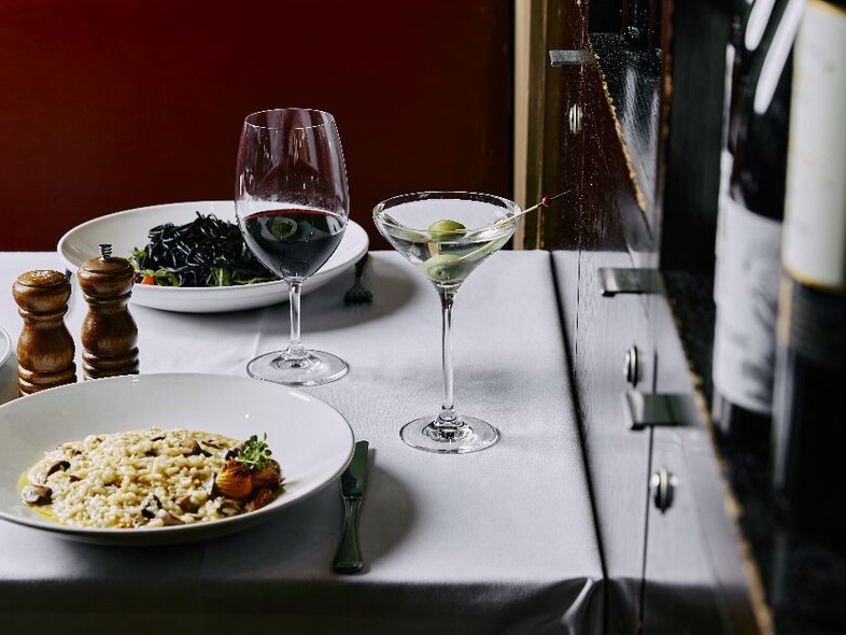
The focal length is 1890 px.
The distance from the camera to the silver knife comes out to 1.26 metres.
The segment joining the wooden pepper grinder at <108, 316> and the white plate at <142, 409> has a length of 0.10 metres.
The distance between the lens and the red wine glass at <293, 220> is 1.50 metres.
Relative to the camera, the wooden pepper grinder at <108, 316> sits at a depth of 1.48 metres.
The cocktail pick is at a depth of 1.44 metres.
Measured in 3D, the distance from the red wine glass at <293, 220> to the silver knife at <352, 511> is 0.32 metres.
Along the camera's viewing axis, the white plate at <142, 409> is 1.41 metres out.
